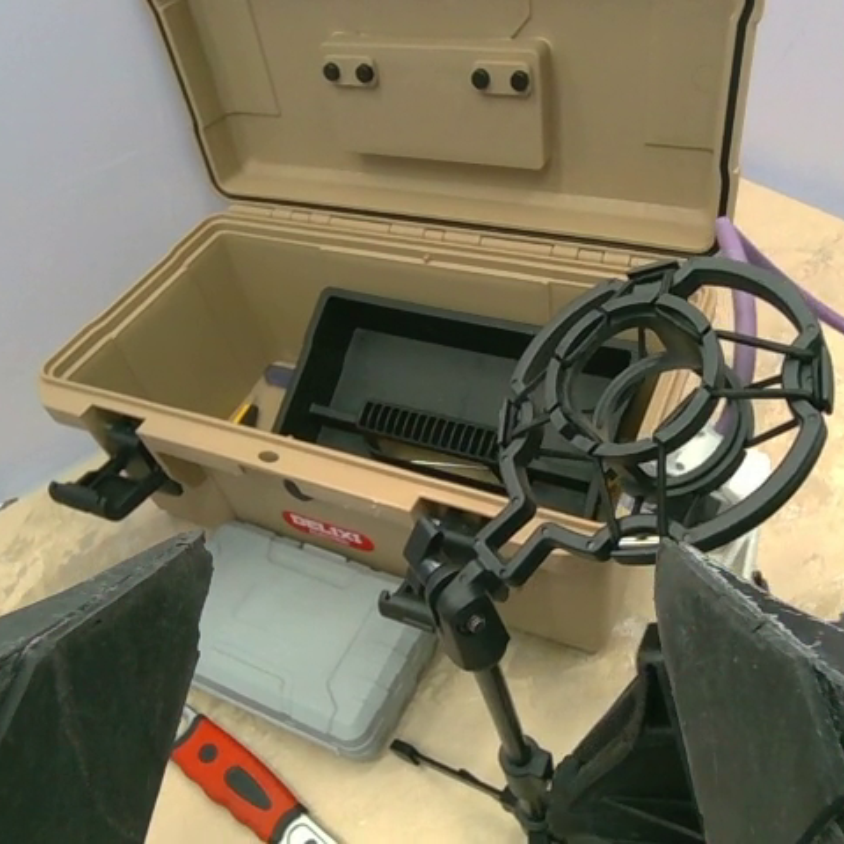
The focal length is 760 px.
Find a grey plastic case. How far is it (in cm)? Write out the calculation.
Pixel: (315, 663)
Opposite edges: (263, 716), (339, 555)
Apparent size = sqrt((339 - 263)^2 + (716 - 555)^2) = 178 px
Actual size: about 12.1 cm
Depth = focal length * actual size / apparent size = 760 * 12.1 / 178 = 51.7 cm
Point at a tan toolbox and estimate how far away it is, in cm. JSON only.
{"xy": [470, 153], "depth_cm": 57.1}
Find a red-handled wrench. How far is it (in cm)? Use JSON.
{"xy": [222, 765], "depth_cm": 49.5}
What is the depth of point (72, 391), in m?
0.528
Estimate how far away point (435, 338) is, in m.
0.644
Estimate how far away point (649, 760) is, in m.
0.281
